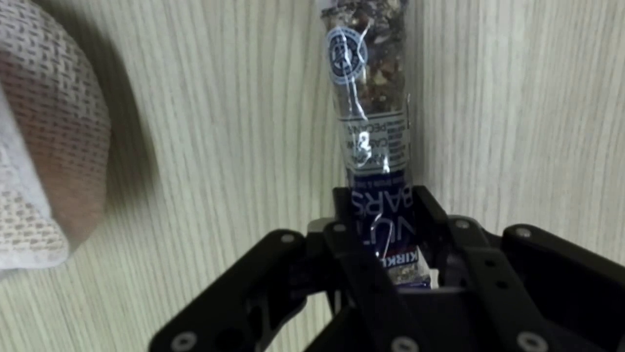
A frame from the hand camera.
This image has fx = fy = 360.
Question: From the wrapped nut bar @ (373, 136), how far is the spot at (538, 241)?
(A) 67 millimetres
(B) 37 millimetres
Answer: A

Question: From the spot at (103, 80), how far is the spot at (244, 154)?
(A) 37 millimetres
(B) 80 millimetres
Answer: B

Question: From the spot at (305, 222), how far is the spot at (401, 191)?
(A) 319 millimetres
(B) 146 millimetres
(C) 67 millimetres
Answer: C

Question: From the spot at (500, 98), how far is the spot at (445, 315)?
(A) 420 millimetres
(B) 129 millimetres
(C) 71 millimetres
(D) 233 millimetres
Answer: B

Question: Checking: how far is the spot at (401, 191) from my camera right now?
(A) 150 millimetres
(B) 260 millimetres
Answer: A

Question: Which is closer to the camera if you compare the spot at (538, 241) and the wrapped nut bar @ (373, 136)?
(A) the spot at (538, 241)
(B) the wrapped nut bar @ (373, 136)
Answer: A

Question: Can you tell how far the spot at (305, 222) is from the camera?
(A) 198 millimetres
(B) 94 millimetres
(C) 45 millimetres
Answer: A

Question: Need depth of the spot at (500, 98) from the camera.
(A) 25 millimetres
(B) 176 millimetres
(C) 48 millimetres
(D) 92 millimetres
Answer: B

